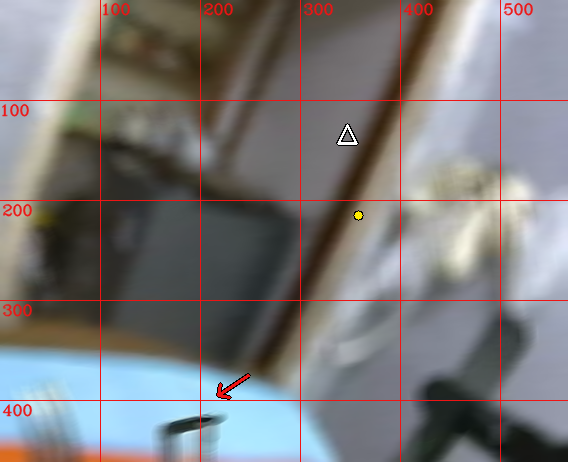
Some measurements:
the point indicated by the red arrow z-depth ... 56.9 centimetres
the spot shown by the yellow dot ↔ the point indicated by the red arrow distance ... 65.6 centimetres
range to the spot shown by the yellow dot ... 112.3 centimetres
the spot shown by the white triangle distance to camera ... 149.1 centimetres
